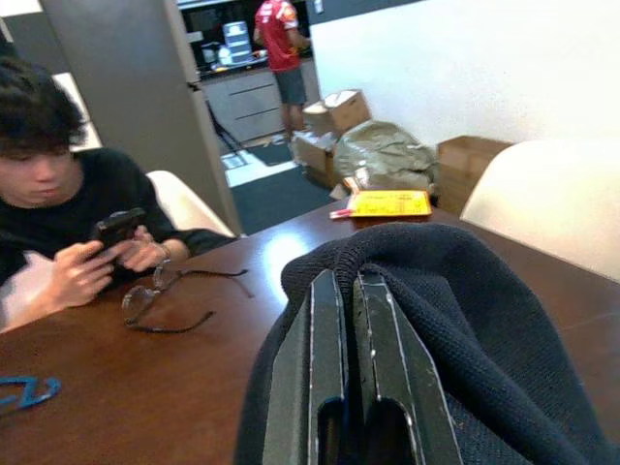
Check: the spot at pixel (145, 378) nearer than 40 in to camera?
yes
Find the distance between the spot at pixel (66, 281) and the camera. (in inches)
22.8 in from the camera.
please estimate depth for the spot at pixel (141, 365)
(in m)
About 0.473 m from the camera.
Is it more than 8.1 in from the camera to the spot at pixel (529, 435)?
no
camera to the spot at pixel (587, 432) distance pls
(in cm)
It's roughly 11.7 cm from the lens.
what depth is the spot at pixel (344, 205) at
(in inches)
Somewhere near 29.8 in.
